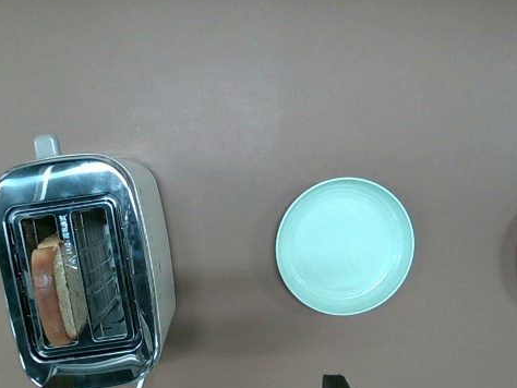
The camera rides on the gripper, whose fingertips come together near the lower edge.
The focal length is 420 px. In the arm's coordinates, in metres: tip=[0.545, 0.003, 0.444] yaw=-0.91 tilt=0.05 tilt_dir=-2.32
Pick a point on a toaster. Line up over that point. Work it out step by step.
Toaster: at (97, 201)
Going straight down, the gripper lands at: (216, 226)
Offset right in the picture ≈ -0.116 m
Offset up in the picture ≈ 0.052 m
Picture right, in the arm's axes = (cos(yaw), sin(yaw)) = (cos(-0.91), sin(-0.91)) = (0.614, -0.790)
Picture up, in the arm's axes = (-sin(yaw), cos(yaw)) = (0.790, 0.614)
Move = offset right × picture right + offset up × picture up = -0.116 × (0.614, -0.790) + 0.052 × (0.790, 0.614) = (-0.030, 0.124) m
Goal = tip + move = (0.545, 0.003) + (-0.030, 0.124) = (0.515, 0.127) m
Distance to move = √((-0.030)² + 0.124²) = 0.128 m
Lined up before the move (within 0.02 m)? 0.128 ≥ 0.02, so no
